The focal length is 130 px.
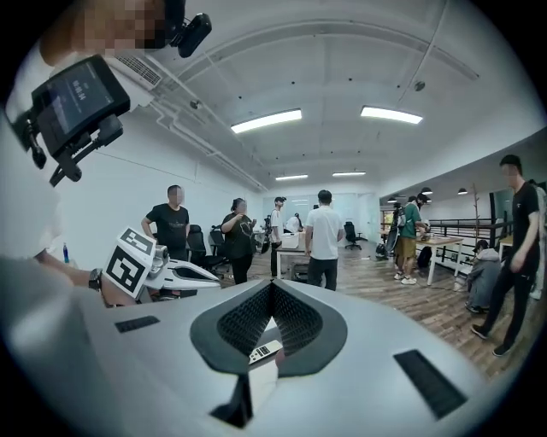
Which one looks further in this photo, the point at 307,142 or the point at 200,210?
the point at 307,142

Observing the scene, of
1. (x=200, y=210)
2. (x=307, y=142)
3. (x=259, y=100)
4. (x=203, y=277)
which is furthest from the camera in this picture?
(x=307, y=142)

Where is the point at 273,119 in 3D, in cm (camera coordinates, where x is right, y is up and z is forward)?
(1.6, 159.2, 178.8)

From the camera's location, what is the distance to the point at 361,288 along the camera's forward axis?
1.84 metres

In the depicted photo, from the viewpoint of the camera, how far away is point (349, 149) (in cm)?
395.0

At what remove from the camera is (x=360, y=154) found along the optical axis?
13.574 feet

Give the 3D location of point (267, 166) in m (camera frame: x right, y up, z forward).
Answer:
(-0.207, 2.163, 5.179)

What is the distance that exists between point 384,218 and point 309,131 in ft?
16.45

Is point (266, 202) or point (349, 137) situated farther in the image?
point (266, 202)

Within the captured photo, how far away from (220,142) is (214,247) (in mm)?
2976

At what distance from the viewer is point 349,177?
5.23m

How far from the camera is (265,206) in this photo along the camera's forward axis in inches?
238.53

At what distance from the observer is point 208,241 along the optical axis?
309.2 centimetres

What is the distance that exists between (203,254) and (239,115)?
329.6 centimetres

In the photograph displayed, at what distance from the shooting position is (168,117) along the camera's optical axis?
155.1 cm

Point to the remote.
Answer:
(263, 351)

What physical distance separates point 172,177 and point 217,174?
146.3cm

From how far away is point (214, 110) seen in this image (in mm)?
2254
